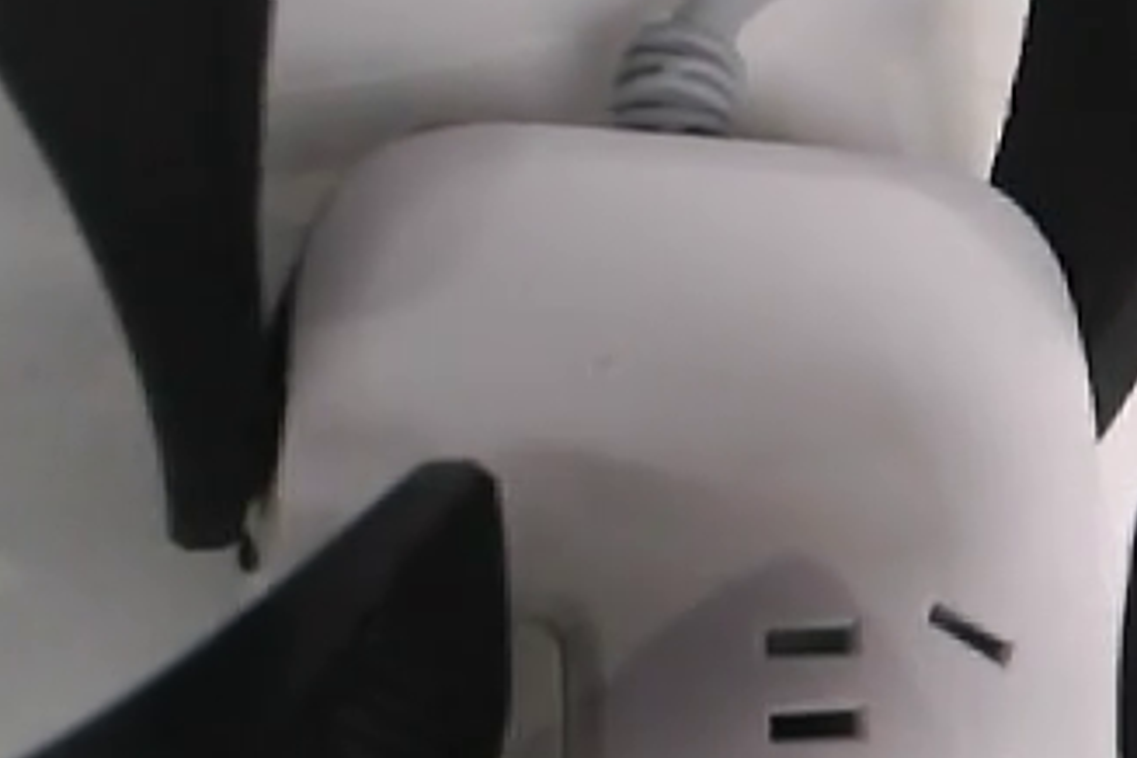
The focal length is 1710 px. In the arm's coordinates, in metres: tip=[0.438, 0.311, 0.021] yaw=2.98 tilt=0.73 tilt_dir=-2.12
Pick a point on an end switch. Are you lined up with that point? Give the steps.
End switch: at (533, 749)
Spot straight below the gripper: (742, 695)
Gap right in the image: about -0.016 m
Gap up in the image: about -0.005 m
Image right, in the arm's axes = (cos(yaw), sin(yaw)) = (cos(2.98), sin(2.98)) = (-0.987, 0.161)
Image up, in the arm's axes = (-sin(yaw), cos(yaw)) = (-0.161, -0.987)
Move = gap right * image right + gap up * image up = -0.016 * (-0.987, 0.161) + (-0.005) * (-0.161, -0.987) = (0.017, 0.002) m
Goal = tip + move = (0.438, 0.311) + (0.017, 0.002) = (0.455, 0.313) m
Distance to move = sqrt(0.017^2 + 0.002^2) = 0.017 m
Lined up (within 0.02 m)? 0.017 < 0.02, so yes
